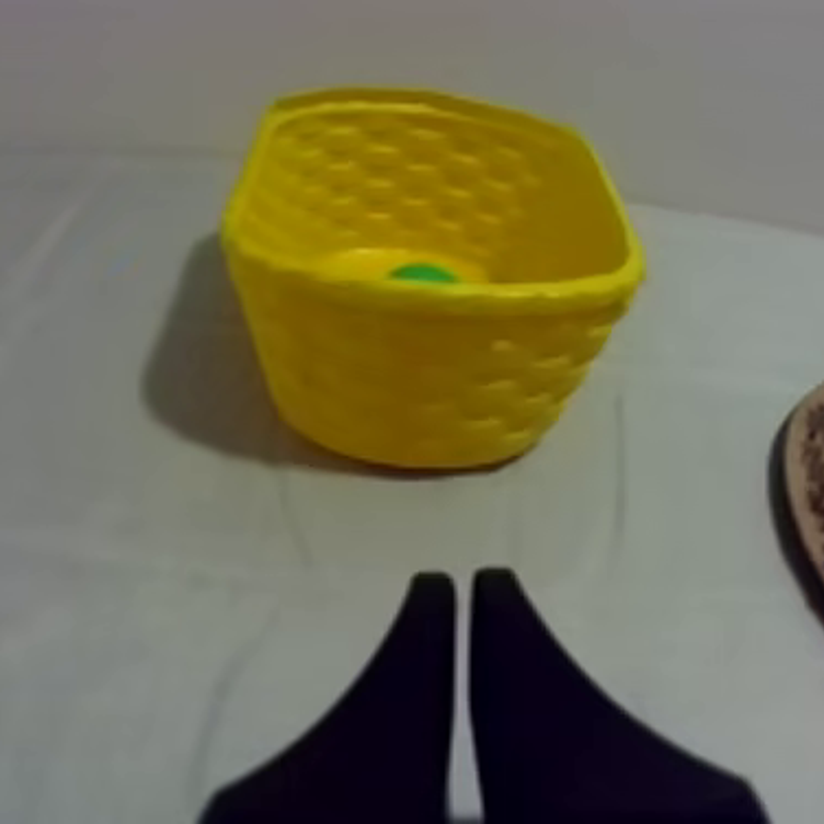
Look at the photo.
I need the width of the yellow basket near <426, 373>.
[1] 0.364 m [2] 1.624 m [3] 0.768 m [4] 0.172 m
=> [4]
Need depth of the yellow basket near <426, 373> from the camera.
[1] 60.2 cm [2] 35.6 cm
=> [2]
